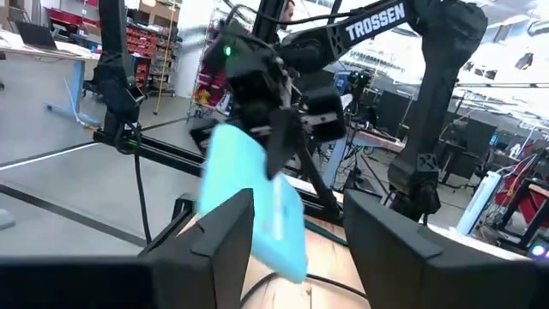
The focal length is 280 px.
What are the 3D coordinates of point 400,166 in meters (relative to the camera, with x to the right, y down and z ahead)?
(0.236, 0.026, 0.514)

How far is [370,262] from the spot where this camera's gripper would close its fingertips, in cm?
3.5

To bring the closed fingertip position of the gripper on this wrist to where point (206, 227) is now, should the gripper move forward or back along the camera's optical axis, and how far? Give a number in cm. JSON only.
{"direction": "back", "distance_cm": 3.8}

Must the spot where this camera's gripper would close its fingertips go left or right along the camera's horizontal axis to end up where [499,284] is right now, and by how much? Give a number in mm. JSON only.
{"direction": "right", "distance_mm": 24}

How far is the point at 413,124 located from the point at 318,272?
31.5 cm

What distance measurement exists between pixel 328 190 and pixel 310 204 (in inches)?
1.75

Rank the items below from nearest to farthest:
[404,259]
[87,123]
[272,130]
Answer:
[404,259], [272,130], [87,123]

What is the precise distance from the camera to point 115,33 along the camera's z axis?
1.655ft

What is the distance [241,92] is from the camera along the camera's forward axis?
12.74 inches

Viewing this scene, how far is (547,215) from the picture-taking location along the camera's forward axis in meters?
3.144

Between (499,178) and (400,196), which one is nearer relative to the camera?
(400,196)

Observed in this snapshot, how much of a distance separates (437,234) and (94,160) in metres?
2.717

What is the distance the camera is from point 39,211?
1585mm

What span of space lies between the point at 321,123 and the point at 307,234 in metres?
0.218

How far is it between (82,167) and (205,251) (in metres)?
2.564

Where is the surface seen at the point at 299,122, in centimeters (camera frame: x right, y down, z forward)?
(3.0, -3.4, 31.2)

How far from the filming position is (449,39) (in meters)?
0.425

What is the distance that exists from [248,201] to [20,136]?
3.046m

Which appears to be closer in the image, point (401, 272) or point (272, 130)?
point (401, 272)

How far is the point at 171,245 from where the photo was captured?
0.062 m

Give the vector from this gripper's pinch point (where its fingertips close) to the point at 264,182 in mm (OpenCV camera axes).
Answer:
(-18, 7, 137)

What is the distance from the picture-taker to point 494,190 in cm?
331.5

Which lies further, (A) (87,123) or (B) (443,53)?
(A) (87,123)

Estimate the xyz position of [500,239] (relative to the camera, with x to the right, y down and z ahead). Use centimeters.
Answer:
(281.5, 107.3, 340.4)

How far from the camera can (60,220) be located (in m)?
1.570

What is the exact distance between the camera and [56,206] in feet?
5.463

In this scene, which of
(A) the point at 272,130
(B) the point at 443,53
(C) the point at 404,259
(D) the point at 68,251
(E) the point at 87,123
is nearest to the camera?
(C) the point at 404,259
